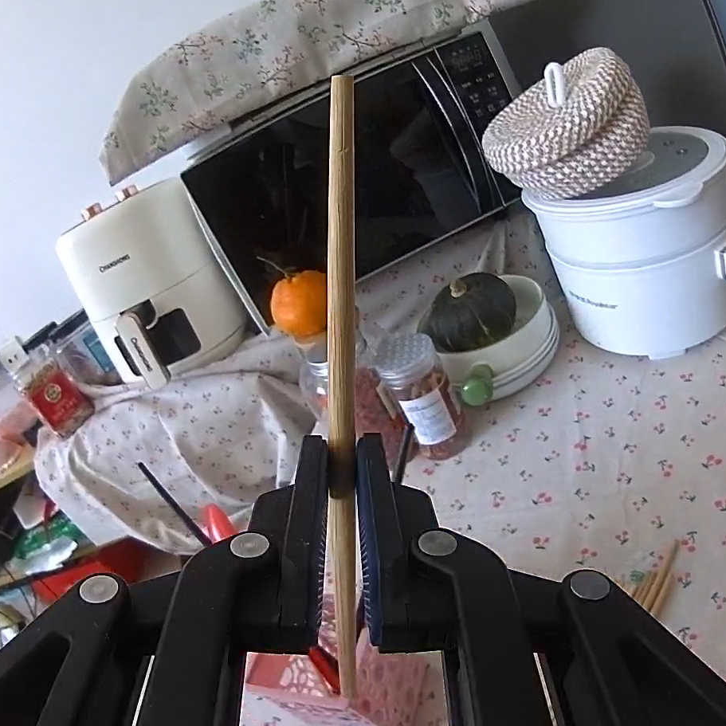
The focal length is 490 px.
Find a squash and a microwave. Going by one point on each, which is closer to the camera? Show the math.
Squash: pixel (299, 297), depth ≈ 53.0 cm
Microwave: pixel (427, 107), depth ≈ 58.7 cm
Depths: 53.0 < 58.7
Closer: squash
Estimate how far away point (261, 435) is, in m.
0.714
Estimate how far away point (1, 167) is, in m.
0.805
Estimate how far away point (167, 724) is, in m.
0.038
